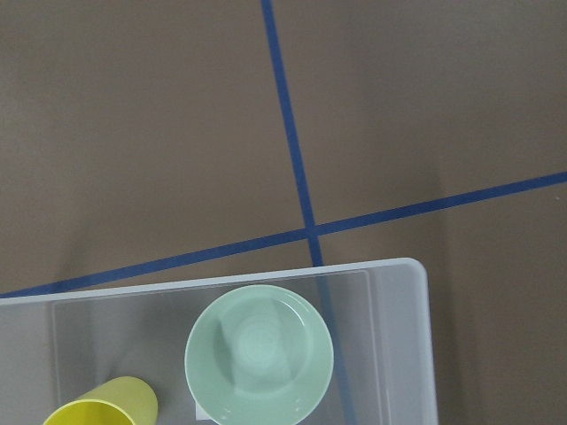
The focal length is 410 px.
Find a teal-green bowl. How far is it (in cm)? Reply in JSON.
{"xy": [258, 354], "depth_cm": 37.5}
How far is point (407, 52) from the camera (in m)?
0.40
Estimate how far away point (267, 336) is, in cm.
37.6
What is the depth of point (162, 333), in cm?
37.3
